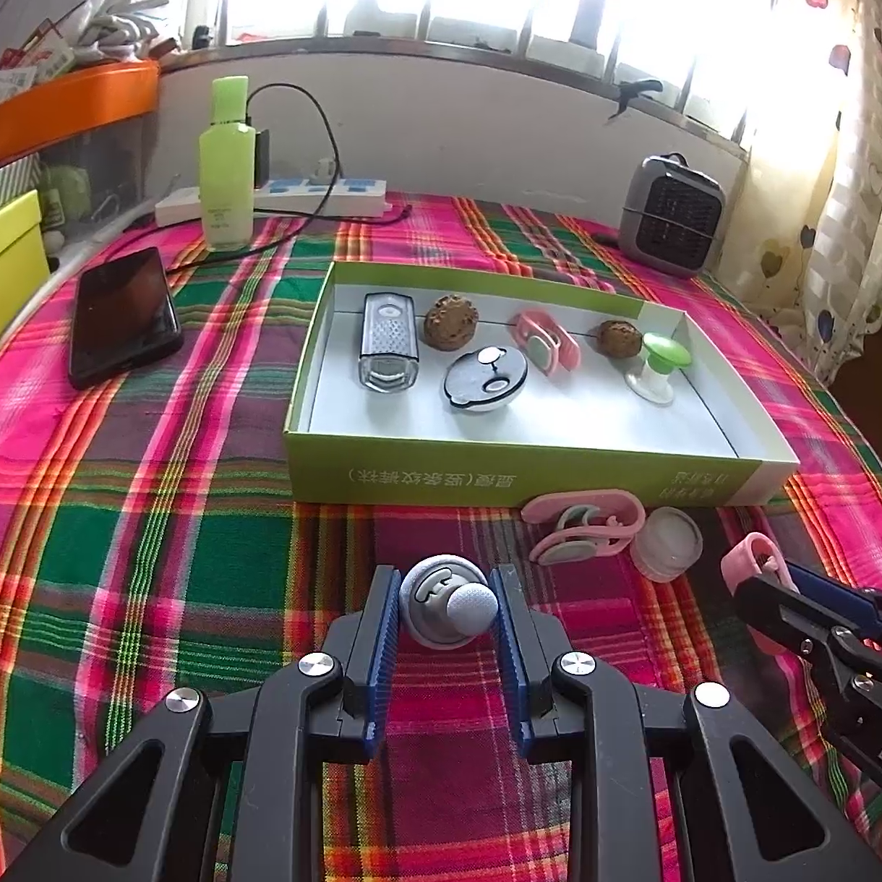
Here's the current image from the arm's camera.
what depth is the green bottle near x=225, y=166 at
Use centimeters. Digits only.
26.0

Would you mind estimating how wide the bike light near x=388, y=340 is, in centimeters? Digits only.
2.6

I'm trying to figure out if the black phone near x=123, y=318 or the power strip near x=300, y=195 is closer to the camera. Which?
black phone

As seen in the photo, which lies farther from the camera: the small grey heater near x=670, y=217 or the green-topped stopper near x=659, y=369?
small grey heater

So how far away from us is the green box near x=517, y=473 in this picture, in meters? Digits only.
0.157

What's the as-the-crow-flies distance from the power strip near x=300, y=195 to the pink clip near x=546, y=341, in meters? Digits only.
0.309

